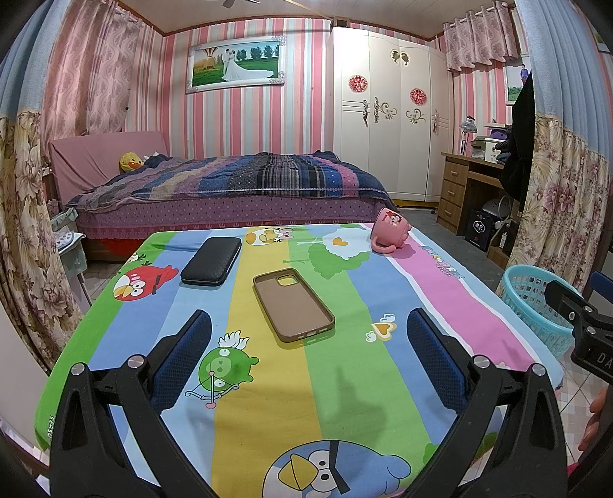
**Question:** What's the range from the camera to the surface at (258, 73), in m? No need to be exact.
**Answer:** 2.44

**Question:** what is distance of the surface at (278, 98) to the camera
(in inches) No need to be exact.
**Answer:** 104

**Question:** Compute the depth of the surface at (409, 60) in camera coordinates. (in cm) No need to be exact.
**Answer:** 197

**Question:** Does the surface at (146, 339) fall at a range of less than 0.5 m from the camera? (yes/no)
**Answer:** yes

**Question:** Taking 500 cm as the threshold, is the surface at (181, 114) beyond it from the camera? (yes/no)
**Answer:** no

